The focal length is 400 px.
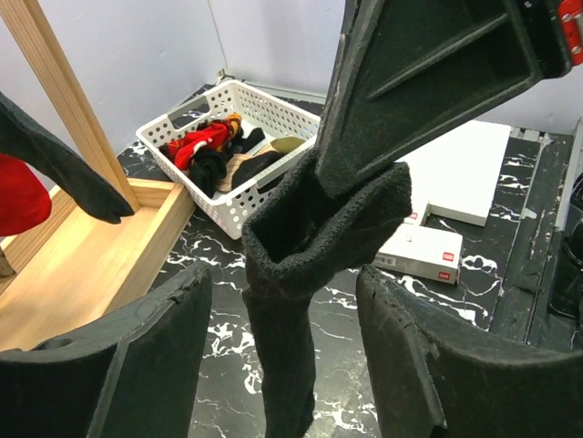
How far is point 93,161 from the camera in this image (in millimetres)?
567

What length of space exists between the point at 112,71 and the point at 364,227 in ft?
2.468

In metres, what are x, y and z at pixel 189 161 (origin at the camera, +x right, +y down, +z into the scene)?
(-0.148, -0.083, 0.576)

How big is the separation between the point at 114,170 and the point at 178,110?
185 mm

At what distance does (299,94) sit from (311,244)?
0.797 meters

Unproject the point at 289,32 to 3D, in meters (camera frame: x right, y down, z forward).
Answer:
(-0.005, -0.384, 0.813)

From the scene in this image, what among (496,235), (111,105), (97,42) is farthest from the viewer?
(111,105)

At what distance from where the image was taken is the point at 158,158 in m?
0.631

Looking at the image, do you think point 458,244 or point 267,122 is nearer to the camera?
point 458,244

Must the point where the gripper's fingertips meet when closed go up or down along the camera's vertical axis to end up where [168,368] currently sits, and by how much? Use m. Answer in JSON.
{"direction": "down", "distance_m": 0.018}

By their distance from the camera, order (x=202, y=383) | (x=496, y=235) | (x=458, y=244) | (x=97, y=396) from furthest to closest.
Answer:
(x=496, y=235), (x=458, y=244), (x=202, y=383), (x=97, y=396)

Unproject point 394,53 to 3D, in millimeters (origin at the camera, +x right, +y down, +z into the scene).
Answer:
(34, -55, 131)

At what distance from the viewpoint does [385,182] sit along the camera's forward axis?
13.3 centimetres

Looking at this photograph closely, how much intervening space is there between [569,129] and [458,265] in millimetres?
403

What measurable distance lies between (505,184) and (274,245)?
0.555 m

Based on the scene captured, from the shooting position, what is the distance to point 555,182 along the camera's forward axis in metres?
0.573

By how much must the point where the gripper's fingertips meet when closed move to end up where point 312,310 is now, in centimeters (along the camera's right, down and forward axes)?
(3.0, 9.3, 33.4)

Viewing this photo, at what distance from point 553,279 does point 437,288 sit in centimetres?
13.1

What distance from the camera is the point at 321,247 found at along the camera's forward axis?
0.411ft

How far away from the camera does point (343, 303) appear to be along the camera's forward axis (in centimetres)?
48.4

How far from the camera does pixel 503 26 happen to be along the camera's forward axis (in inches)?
4.92

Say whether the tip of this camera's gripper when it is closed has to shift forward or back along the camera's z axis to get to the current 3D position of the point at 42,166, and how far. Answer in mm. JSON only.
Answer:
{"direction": "forward", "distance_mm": 183}

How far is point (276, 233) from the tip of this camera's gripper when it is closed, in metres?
0.021

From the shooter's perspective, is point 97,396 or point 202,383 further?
point 202,383

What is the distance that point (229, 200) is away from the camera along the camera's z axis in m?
0.500

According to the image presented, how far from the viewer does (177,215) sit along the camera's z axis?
1.940 ft

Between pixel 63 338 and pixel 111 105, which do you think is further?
pixel 111 105
